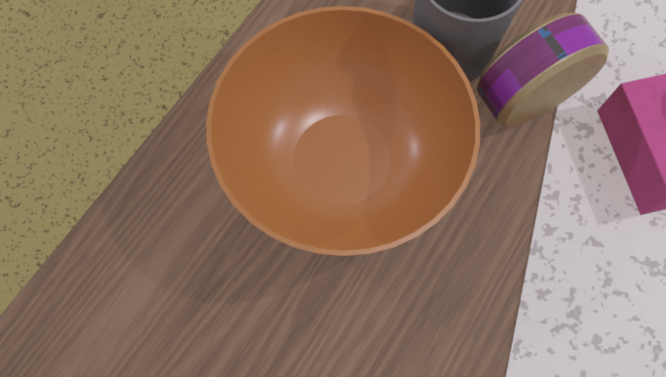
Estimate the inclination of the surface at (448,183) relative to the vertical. 24 degrees.
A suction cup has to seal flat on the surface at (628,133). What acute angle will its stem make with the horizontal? 0 degrees.
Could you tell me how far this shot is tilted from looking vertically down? 19 degrees.
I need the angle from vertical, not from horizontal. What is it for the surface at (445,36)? 2 degrees.
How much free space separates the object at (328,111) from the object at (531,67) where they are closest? 1.8 cm.
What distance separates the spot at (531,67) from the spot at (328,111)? 14.8 cm.
